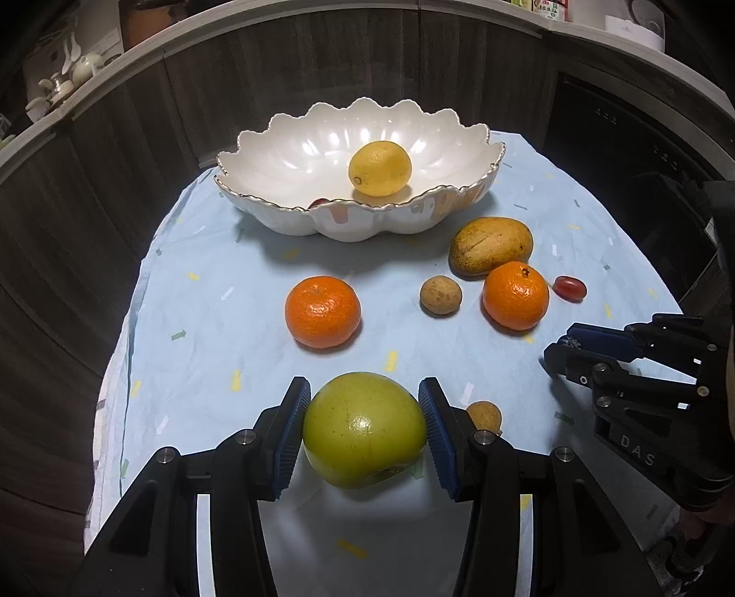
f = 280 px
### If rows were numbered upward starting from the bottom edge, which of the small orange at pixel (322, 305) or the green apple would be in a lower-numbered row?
the green apple

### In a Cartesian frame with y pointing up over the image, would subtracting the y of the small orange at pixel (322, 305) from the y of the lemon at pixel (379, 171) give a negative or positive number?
positive

